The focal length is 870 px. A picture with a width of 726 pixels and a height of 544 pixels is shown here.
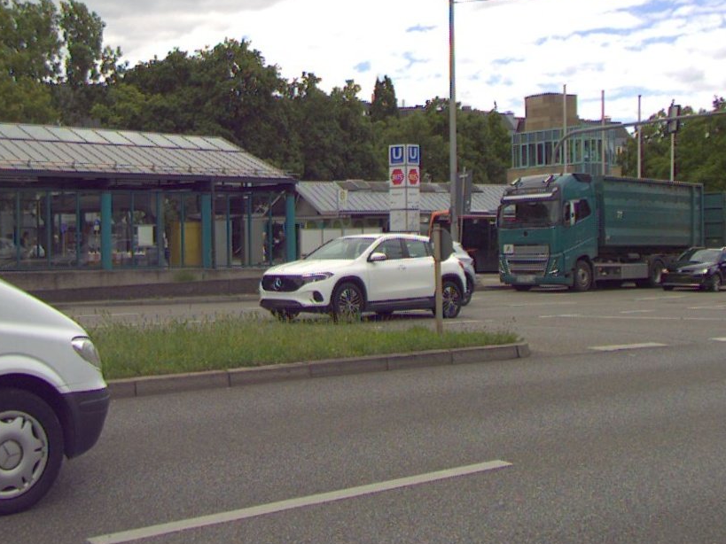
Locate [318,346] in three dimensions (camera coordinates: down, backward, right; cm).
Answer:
(77, -948, -49)

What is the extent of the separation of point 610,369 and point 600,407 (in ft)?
6.52

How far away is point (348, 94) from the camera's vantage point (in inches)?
2941

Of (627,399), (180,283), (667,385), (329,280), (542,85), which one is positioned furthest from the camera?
(542,85)

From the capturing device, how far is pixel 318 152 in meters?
71.5

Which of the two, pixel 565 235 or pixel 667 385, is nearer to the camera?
pixel 667 385

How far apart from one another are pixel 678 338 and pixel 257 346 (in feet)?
21.7

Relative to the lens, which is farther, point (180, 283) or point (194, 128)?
point (194, 128)

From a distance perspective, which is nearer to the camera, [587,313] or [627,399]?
[627,399]

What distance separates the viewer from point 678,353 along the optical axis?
11.6 meters

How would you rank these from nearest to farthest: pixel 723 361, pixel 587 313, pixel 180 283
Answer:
pixel 723 361
pixel 587 313
pixel 180 283

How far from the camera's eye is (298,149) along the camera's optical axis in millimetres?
66827

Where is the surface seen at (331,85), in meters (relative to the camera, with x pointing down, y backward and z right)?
(-15.52, -76.03, -2.80)

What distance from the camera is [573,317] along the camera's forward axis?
1630 centimetres

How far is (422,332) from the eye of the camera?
421 inches

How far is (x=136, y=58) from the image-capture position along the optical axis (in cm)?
6936

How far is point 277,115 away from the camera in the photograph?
64489 mm

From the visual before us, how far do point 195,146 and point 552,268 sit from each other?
1259 cm

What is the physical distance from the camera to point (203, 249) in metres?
25.4

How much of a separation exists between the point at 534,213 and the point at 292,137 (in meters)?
37.2

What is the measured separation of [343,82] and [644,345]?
66088 mm

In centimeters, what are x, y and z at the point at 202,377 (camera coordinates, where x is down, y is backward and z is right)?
(94, -801, -148)

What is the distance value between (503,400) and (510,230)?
81.0 feet
